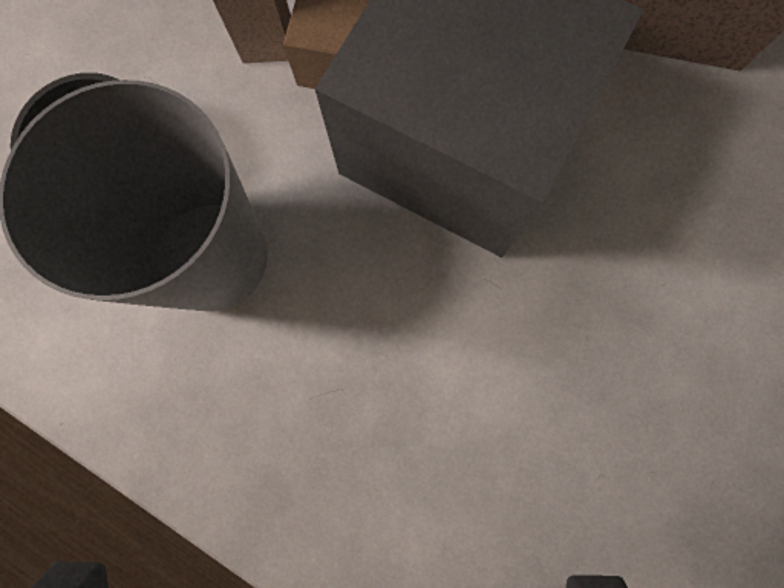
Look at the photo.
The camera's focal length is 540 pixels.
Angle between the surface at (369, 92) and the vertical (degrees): 90
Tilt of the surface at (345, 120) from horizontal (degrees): 90
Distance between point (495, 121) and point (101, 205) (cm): 14.3
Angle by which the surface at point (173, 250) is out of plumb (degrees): 90
